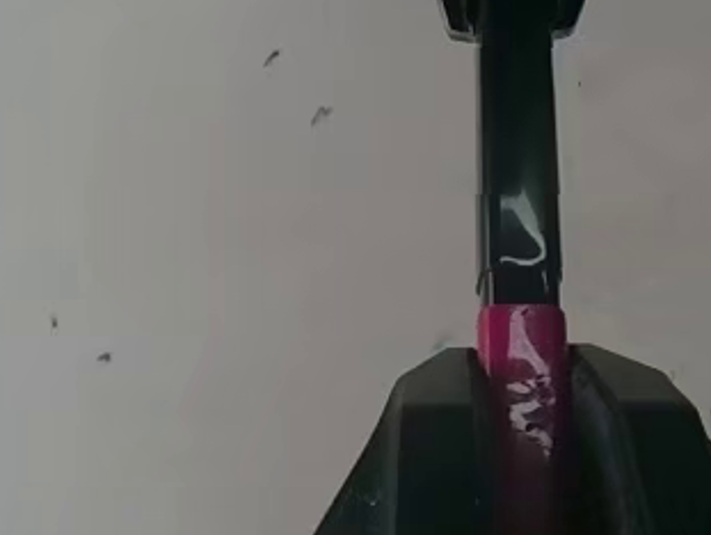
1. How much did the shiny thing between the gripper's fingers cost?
I can't tell its price from the photo.
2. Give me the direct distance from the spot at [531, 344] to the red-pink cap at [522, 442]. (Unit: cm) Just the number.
1.0
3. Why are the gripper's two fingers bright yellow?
The gripper's fingers aren't yellow; they are very dark, close to black.
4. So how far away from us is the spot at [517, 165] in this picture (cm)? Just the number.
9.9
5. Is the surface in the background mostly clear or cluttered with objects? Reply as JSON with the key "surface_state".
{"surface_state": "mostly clear"}
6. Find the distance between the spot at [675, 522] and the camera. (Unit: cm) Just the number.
6.4
